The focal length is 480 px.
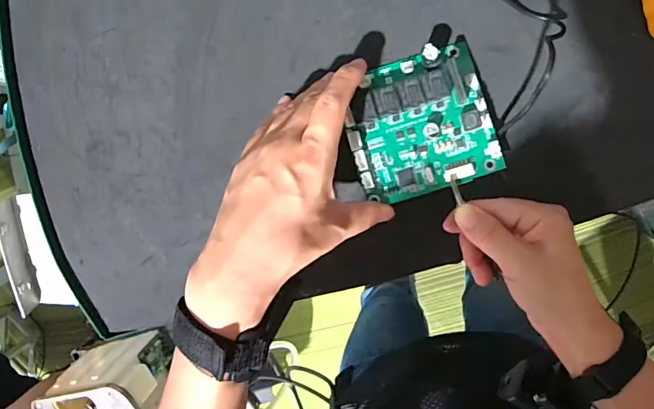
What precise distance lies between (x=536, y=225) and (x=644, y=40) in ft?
0.544

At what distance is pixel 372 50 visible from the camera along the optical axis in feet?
1.014

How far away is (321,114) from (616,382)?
0.803ft

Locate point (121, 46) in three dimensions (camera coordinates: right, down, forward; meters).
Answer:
(-0.168, -0.117, 0.337)

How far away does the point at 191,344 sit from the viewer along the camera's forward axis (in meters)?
0.245

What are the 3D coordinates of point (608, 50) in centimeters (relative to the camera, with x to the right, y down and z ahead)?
(19.6, -10.7, 27.9)

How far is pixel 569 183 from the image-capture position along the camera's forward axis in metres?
0.311

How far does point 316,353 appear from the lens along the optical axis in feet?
4.253

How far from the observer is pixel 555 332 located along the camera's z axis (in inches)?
10.17

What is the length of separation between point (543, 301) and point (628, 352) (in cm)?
7.3

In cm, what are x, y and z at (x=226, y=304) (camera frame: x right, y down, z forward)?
(-5.5, 5.3, 24.6)

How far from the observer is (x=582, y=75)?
11.36 inches

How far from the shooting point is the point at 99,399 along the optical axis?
2.632ft

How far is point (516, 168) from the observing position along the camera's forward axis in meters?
0.317

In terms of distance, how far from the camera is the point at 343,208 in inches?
11.23
